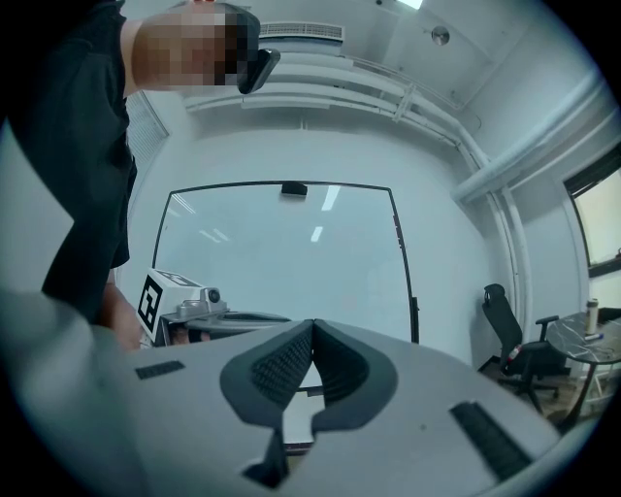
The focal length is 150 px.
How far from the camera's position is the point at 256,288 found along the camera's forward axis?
20.71 inches

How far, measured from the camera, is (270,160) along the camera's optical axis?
1.026 metres

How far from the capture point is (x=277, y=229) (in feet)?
1.951

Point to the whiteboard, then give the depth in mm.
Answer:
(280,262), 564 mm

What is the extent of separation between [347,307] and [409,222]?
3.032 ft

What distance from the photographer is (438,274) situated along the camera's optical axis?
0.942 meters

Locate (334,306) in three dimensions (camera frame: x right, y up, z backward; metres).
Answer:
(0.085, -0.230, -0.550)

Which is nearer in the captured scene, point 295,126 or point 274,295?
point 274,295

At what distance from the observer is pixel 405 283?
60.4 cm

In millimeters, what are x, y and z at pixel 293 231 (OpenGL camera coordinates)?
(-79, 68, -602)

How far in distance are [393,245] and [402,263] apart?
0.097 m

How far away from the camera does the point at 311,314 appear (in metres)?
0.532

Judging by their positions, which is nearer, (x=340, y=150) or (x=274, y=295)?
(x=274, y=295)

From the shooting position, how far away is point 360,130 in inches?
50.54

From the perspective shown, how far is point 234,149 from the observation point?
1.030 meters

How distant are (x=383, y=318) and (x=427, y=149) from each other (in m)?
2.151

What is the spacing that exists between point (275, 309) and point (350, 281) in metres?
0.319
